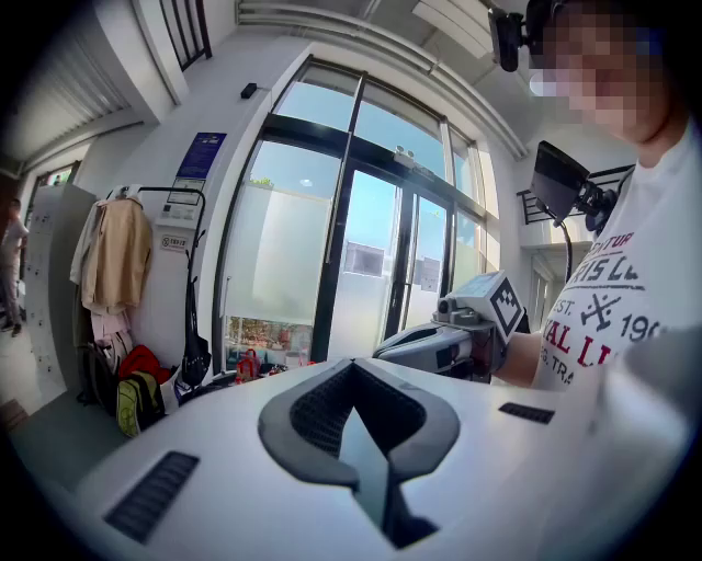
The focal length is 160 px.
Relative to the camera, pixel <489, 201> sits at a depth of 228 centimetres.
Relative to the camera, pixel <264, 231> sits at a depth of 143 centimetres.
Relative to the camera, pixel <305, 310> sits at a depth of 158 centimetres.
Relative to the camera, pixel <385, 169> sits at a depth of 172 centimetres.
